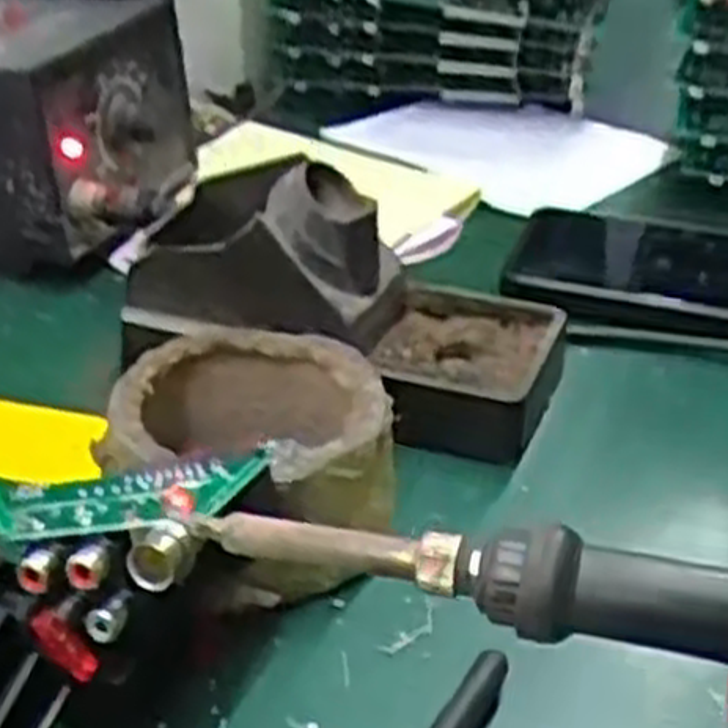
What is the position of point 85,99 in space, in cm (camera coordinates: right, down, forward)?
(-11.5, -10.9, 50.8)

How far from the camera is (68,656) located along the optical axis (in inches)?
9.55

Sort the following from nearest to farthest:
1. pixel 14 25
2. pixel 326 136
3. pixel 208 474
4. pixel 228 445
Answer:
pixel 208 474 < pixel 228 445 < pixel 14 25 < pixel 326 136

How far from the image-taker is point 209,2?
26.05 inches

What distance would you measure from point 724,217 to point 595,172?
0.120m

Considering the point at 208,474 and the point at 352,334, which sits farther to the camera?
the point at 352,334

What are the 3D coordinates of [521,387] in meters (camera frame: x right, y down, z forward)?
(0.052, 0.008, 0.409)

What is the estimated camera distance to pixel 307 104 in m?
0.698

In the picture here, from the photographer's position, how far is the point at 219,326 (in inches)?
16.90

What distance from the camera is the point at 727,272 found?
1.912ft

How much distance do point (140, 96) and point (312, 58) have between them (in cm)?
16.7

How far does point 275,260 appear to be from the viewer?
16.33 inches

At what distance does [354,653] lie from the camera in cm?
32.8

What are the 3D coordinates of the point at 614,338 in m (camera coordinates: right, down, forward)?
(0.097, -0.009, 0.480)

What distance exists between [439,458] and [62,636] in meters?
0.188

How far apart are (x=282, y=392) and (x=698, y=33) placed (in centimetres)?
28.0

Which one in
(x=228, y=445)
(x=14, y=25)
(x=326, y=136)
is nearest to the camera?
(x=228, y=445)

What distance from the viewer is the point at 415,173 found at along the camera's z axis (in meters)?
0.616

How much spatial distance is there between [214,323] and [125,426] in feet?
0.304

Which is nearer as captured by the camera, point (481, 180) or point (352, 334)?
point (352, 334)

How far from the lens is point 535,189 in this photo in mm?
687

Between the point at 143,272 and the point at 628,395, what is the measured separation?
18.3 cm

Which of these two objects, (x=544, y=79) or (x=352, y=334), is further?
(x=544, y=79)
